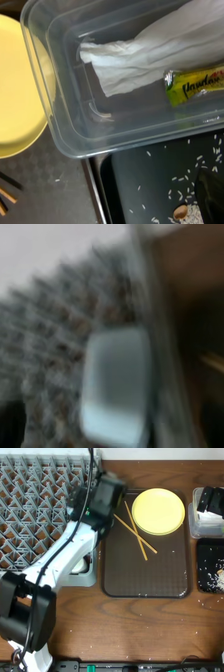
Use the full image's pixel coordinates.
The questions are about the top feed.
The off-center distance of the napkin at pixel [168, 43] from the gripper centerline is 81 mm right.
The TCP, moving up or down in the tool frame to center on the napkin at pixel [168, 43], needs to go 48 mm up.
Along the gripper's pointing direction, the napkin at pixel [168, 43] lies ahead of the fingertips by 156 mm.
